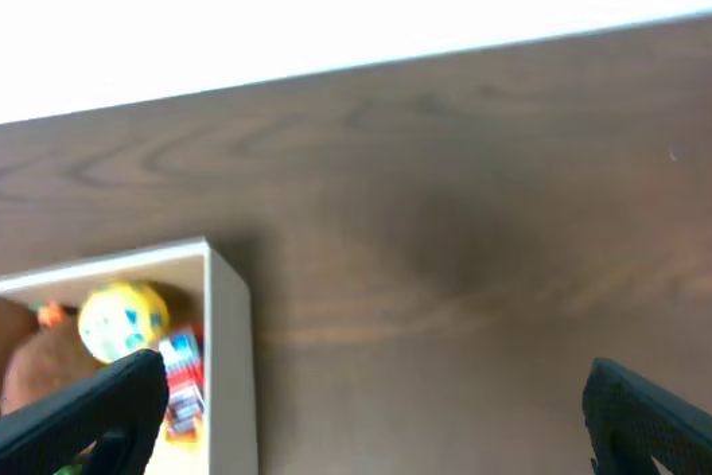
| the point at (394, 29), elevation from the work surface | 5.4 cm |
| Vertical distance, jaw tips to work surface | 29.2 cm |
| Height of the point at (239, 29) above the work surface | 8.5 cm |
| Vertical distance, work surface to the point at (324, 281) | 0.0 cm |
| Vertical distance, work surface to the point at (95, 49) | 9.1 cm |
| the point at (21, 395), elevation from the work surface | 8.5 cm |
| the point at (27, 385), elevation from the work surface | 8.7 cm |
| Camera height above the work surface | 39.2 cm |
